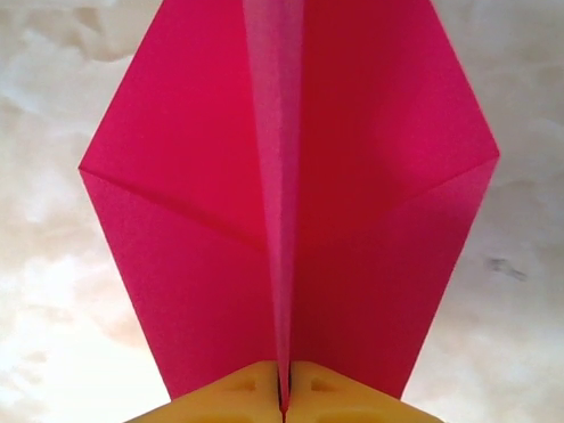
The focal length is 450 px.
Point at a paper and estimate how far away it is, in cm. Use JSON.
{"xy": [238, 156], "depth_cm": 8.8}
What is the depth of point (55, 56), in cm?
17.2
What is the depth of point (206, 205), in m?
0.09
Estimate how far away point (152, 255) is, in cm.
9.0
